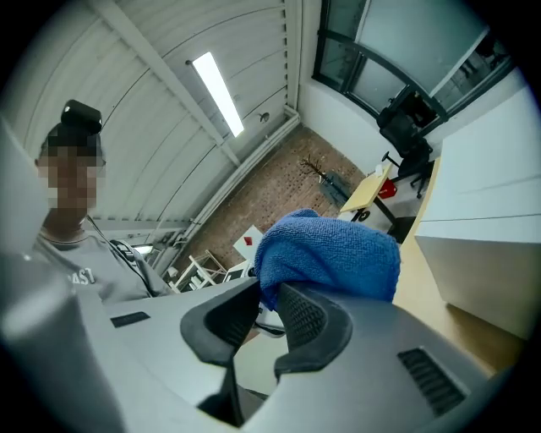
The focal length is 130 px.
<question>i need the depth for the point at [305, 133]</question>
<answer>approx. 2.84 m</answer>
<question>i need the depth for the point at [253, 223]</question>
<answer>approx. 2.86 m</answer>
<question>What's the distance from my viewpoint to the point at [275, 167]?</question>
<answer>approx. 2.87 m</answer>
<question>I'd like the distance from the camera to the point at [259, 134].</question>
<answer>approx. 2.70 m</answer>
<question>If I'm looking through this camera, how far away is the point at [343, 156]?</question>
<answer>approx. 2.67 m</answer>
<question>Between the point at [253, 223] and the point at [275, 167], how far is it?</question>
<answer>approx. 1.39 m</answer>
